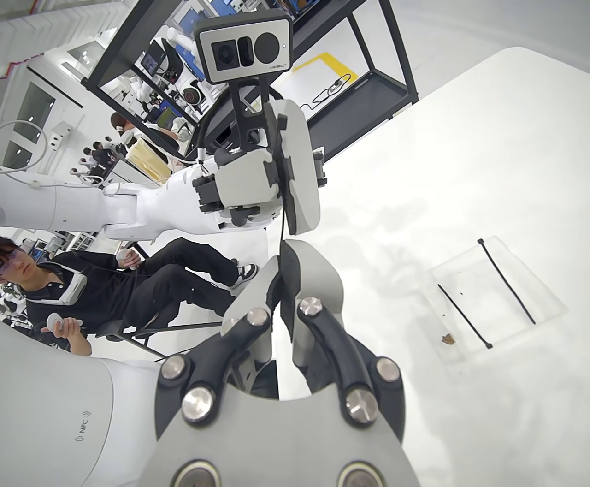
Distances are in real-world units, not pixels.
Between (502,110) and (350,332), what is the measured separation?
42.0 cm

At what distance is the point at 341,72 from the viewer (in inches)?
77.70

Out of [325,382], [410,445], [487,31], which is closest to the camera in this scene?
[325,382]

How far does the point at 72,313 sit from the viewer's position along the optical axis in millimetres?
920

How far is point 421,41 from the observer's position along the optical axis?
1568 millimetres

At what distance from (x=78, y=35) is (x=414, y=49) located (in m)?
4.913

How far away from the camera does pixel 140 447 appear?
329 mm

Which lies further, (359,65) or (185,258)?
(359,65)

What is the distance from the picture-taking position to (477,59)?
119.8 cm

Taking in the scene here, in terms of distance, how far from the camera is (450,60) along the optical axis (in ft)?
4.312

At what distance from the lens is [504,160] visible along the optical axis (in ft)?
0.932

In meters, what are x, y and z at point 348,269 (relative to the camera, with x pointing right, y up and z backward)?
(0.095, -0.046, -0.357)

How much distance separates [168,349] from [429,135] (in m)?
1.675

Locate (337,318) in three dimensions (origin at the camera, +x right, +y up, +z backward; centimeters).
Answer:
(1.8, -2.9, -8.4)

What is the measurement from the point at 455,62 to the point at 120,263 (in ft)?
7.572

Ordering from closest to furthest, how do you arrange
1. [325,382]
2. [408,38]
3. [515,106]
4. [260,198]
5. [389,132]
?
[325,382] < [260,198] < [515,106] < [389,132] < [408,38]

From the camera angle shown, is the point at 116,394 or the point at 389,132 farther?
the point at 389,132

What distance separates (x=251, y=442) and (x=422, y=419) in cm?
26.8

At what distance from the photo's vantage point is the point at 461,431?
201 mm

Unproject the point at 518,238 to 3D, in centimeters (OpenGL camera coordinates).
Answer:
(26.9, 0.4, -24.0)

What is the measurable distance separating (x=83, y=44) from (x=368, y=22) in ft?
14.468

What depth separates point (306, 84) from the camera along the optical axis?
228.2 centimetres

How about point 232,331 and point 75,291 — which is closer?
point 232,331
